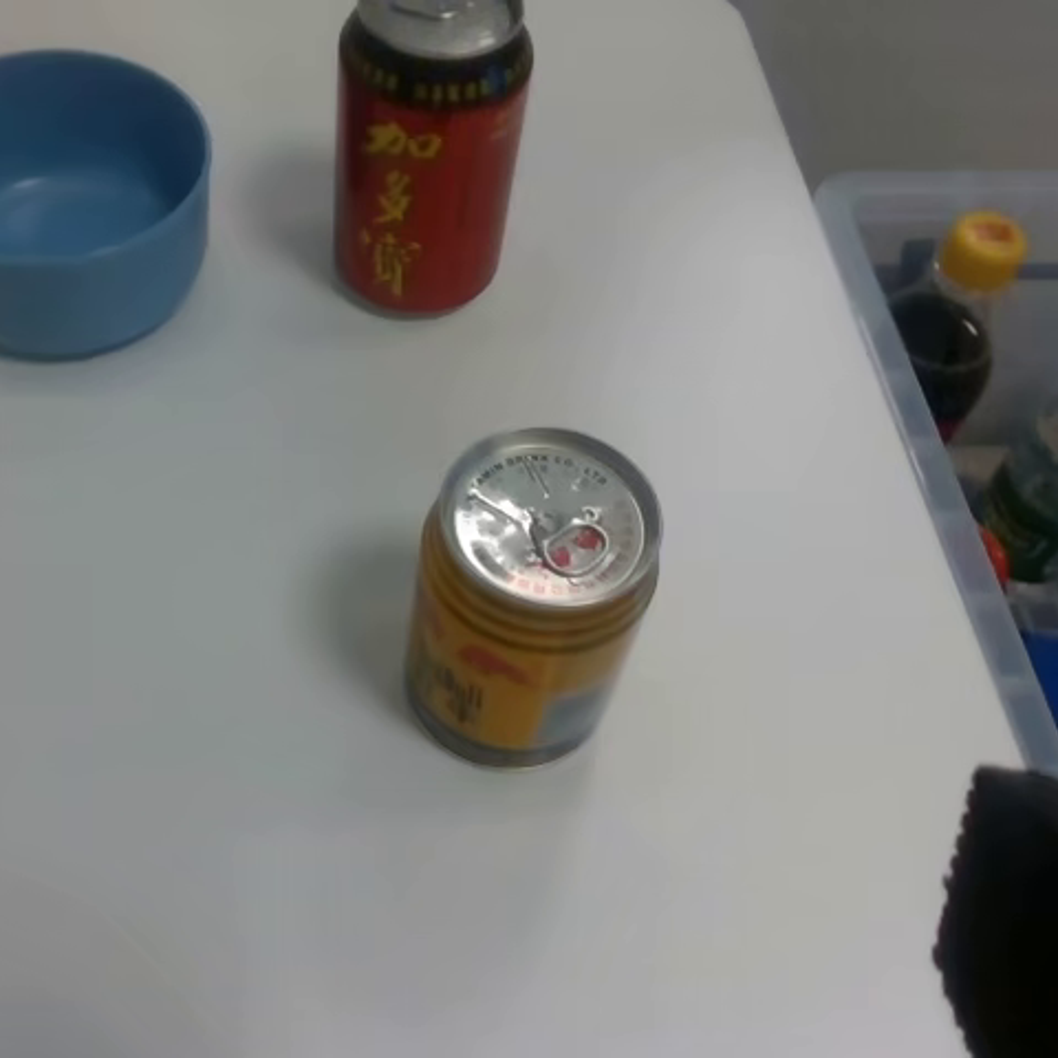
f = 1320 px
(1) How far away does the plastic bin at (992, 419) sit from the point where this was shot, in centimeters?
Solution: About 67.6 cm.
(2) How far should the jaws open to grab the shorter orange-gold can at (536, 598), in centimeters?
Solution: About 6.2 cm.
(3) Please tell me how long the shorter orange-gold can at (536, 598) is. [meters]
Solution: About 0.102 m.
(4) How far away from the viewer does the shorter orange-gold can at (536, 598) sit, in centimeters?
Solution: About 33.3 cm.
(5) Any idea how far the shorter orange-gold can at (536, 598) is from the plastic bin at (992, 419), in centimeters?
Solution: About 44.4 cm.
